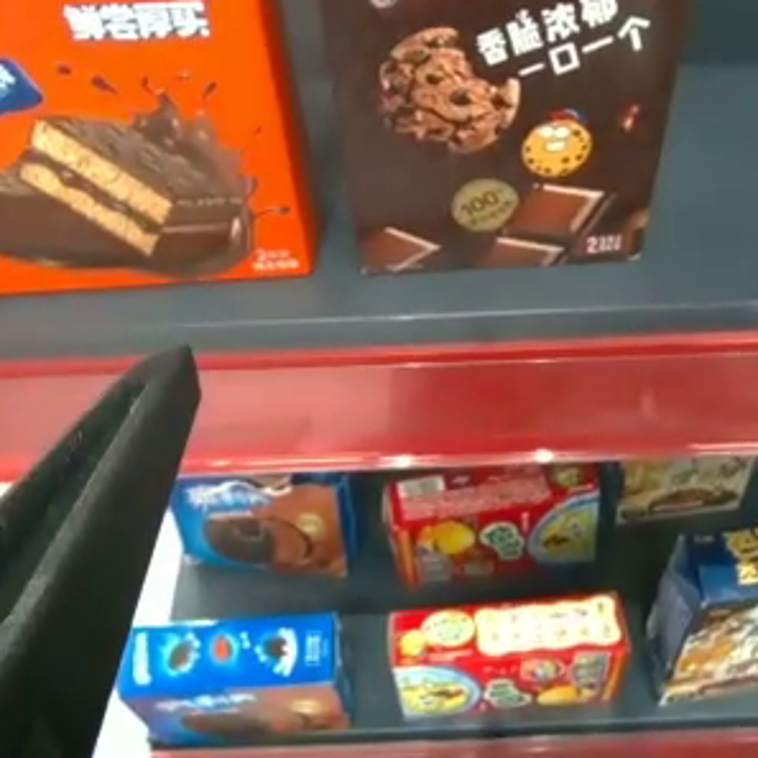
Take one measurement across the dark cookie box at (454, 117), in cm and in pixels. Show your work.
Real span ≈ 7.0 cm
Endpoints: (340, 117), (667, 117)
Span in pixels = 667 - 340 = 327 px
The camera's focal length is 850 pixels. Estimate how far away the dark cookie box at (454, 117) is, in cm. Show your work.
Depth = focal length · real span / span in pixels = 850 · 7.0 / 327 = 18.2 cm
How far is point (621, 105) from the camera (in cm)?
17.8
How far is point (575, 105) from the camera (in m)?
0.178
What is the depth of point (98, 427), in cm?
10.3
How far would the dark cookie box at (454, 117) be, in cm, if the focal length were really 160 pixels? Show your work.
Depth = focal length · real span / span in pixels = 160 · 7.0 / 327 = 3.4 cm
